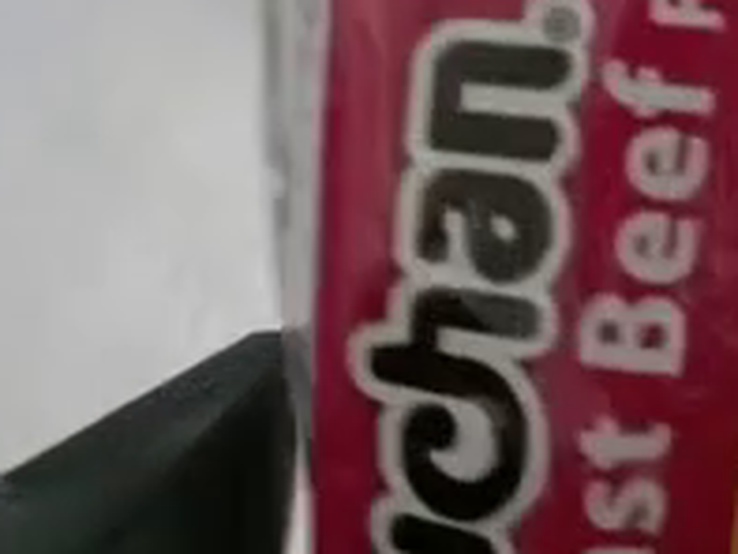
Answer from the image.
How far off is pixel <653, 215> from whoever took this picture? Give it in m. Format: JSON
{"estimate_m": 0.074}
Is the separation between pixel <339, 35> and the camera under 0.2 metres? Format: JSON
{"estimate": true}
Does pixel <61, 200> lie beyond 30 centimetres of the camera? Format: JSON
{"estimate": true}
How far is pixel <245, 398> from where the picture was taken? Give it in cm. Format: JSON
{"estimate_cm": 9.5}
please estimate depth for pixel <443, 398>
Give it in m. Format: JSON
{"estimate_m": 0.080}
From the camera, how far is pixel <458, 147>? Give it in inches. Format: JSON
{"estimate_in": 3.0}
